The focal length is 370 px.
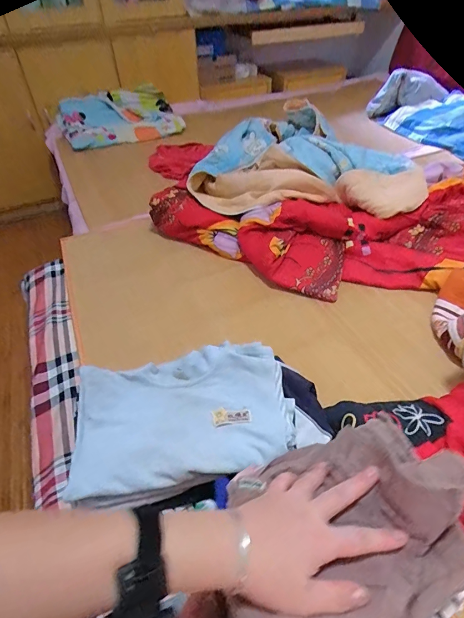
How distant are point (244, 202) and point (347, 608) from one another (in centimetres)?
90.1

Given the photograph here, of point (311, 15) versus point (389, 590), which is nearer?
point (389, 590)

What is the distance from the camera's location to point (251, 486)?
394 mm

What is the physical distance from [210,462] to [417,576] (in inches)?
10.01

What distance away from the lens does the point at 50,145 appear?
3.979 ft

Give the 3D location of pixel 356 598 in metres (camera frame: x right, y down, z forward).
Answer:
(0.101, 0.235, 0.303)

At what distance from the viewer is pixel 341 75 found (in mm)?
2059

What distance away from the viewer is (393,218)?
0.971 m

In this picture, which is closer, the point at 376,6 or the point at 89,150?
the point at 89,150

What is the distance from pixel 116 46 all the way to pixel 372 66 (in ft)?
4.660

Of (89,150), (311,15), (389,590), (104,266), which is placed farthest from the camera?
(311,15)

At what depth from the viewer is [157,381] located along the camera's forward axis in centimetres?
57.2

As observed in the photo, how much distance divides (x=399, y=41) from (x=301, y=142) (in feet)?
4.657

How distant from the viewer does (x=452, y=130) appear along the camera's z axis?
145.0 cm

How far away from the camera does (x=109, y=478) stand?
0.463 m

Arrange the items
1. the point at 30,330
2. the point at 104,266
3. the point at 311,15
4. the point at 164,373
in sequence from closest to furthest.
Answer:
the point at 164,373, the point at 30,330, the point at 104,266, the point at 311,15

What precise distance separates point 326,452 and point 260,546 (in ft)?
0.466

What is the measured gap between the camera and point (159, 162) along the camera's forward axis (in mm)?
1318

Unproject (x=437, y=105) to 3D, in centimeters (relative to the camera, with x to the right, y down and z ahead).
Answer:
(87.7, -86.8, 159.5)

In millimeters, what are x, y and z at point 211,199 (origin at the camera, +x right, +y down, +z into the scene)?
(-56, -305, 1041)

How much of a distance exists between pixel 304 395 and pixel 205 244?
55.0cm

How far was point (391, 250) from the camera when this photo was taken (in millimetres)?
956

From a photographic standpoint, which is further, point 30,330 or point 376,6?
point 376,6
